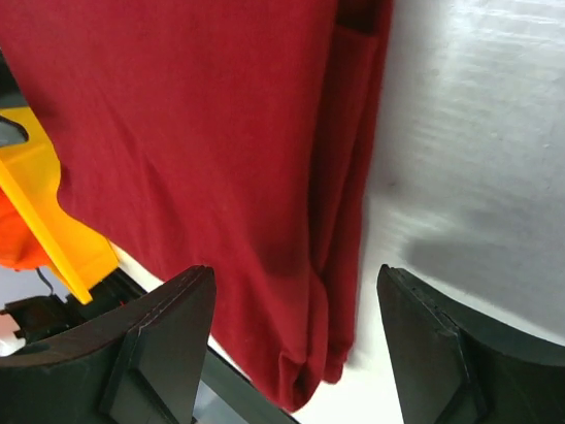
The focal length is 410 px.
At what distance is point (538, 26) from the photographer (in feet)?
0.270

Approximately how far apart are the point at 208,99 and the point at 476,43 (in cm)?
7.2

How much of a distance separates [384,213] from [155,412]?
0.312 ft

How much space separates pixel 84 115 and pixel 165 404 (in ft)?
0.644

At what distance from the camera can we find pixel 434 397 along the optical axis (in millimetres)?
89

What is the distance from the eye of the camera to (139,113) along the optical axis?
0.161 meters

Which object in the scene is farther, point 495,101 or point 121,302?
point 121,302

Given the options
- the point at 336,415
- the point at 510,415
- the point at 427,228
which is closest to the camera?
the point at 510,415

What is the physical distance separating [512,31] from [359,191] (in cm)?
6.6

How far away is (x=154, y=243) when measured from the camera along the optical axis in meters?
0.242

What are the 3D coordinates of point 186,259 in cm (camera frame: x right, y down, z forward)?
(-5.3, 2.6, 22.4)

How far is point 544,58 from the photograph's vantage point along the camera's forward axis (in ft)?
0.277

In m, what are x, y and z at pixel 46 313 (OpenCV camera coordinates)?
(-0.319, 0.137, 0.555)

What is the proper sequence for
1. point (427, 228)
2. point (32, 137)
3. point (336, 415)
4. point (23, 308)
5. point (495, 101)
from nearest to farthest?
point (495, 101)
point (427, 228)
point (336, 415)
point (32, 137)
point (23, 308)

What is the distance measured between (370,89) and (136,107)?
94 mm

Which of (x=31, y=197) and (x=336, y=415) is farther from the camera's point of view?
(x=31, y=197)

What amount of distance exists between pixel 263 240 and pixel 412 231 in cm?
5.2

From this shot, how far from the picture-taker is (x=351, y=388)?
246 millimetres

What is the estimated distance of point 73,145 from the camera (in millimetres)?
280

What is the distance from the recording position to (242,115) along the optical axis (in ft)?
0.372

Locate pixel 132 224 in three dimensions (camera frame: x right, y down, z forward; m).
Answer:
(-0.097, 0.008, 0.265)

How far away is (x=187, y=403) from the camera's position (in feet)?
0.377

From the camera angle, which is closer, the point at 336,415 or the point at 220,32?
the point at 220,32
